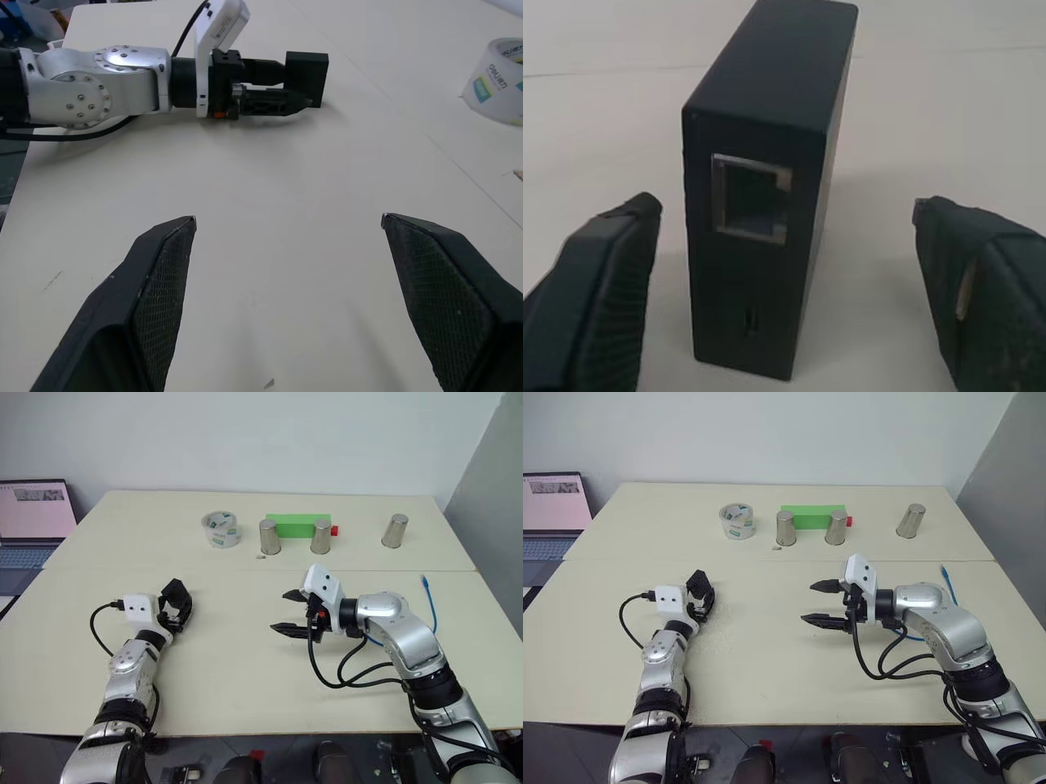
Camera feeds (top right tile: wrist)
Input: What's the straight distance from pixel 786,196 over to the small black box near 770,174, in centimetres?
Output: 0.4
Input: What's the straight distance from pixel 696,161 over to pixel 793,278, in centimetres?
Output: 2.5
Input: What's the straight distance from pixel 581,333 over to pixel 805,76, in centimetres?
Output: 5.3
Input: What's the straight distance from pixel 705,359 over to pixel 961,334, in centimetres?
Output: 4.9
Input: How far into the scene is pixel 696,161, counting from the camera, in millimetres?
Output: 82
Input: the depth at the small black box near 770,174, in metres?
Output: 0.081
